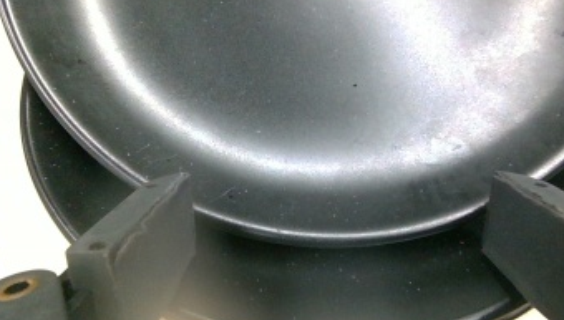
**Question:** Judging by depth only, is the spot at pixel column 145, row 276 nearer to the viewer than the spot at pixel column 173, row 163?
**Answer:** Yes.

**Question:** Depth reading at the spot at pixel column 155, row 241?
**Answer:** 7.1 centimetres.

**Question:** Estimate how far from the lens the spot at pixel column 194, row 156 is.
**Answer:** 10.4 centimetres.

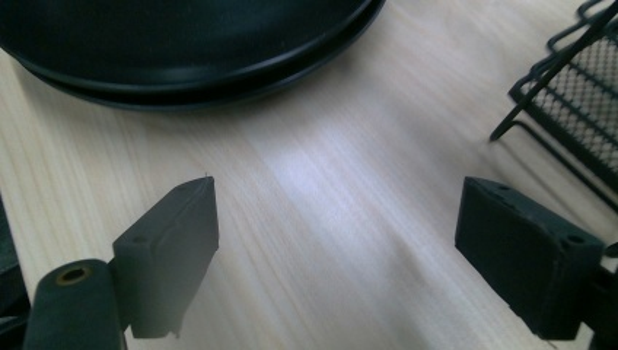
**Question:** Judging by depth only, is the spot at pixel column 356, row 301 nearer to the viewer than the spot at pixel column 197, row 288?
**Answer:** No.

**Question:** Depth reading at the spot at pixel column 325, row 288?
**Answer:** 12.4 centimetres.

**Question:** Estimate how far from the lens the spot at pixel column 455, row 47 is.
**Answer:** 17.5 centimetres.

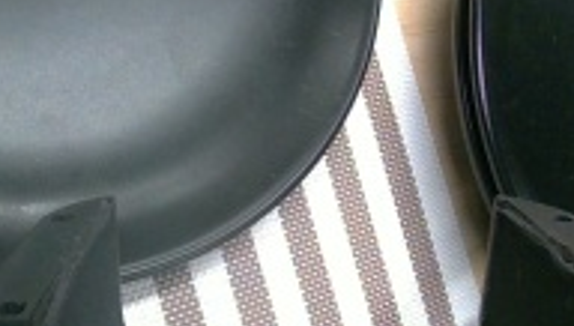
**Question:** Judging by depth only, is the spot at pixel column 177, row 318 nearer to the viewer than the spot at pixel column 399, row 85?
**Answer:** Yes.

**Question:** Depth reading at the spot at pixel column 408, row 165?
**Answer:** 23.5 centimetres.

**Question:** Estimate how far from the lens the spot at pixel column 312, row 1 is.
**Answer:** 20.5 centimetres.

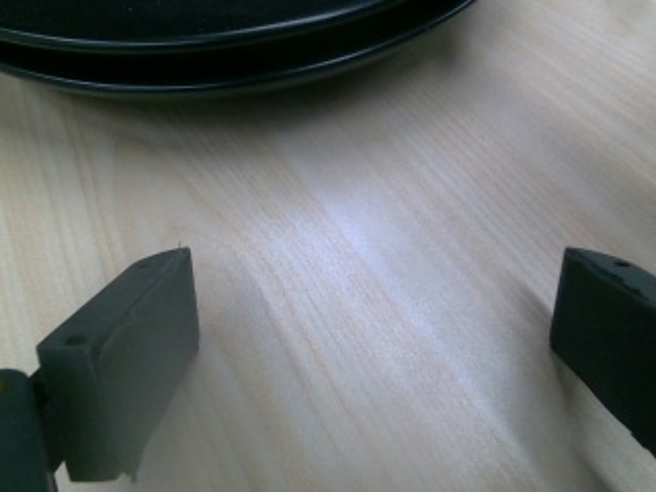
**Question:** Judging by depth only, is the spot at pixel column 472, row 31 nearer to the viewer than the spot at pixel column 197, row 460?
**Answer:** No.

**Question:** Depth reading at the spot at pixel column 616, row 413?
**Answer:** 6.8 centimetres.

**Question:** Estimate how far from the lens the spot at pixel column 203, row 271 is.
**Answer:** 11.1 centimetres.

